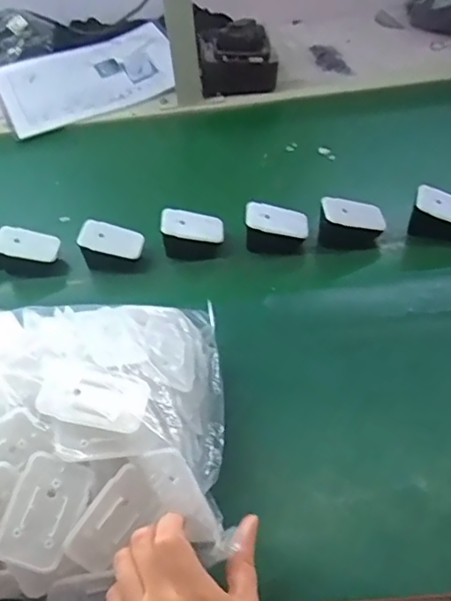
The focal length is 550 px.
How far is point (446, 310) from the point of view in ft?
1.717

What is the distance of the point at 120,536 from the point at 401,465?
9.91 inches

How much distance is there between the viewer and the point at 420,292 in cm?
55.4

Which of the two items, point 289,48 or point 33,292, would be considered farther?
point 289,48

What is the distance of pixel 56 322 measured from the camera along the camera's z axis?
0.419 meters

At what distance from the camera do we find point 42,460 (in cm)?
34.1

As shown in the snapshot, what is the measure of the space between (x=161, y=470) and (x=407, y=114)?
25.52 inches

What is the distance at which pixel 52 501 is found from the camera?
34.2 centimetres

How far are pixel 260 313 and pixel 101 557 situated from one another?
0.963 feet

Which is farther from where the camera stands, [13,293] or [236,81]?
[236,81]

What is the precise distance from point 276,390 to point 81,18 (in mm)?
769

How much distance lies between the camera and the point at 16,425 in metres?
0.346

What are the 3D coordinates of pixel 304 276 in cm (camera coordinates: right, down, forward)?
(8.3, -2.4, 58.7)

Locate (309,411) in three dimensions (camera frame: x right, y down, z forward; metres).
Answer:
(0.075, 0.101, 0.498)

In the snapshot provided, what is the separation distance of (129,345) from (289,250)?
273 mm

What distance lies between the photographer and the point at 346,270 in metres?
0.586

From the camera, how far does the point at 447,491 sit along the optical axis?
1.505 ft

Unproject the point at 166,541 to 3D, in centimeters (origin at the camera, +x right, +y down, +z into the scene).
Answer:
(-3.4, 14.1, 31.1)

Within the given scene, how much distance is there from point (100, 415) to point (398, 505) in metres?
0.281

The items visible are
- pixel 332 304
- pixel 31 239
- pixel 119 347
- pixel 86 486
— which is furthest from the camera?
pixel 31 239

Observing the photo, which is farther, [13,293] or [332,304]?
[13,293]

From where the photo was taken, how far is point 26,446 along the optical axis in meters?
0.349

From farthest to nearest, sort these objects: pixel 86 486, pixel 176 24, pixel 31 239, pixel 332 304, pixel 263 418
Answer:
pixel 176 24 → pixel 31 239 → pixel 332 304 → pixel 263 418 → pixel 86 486
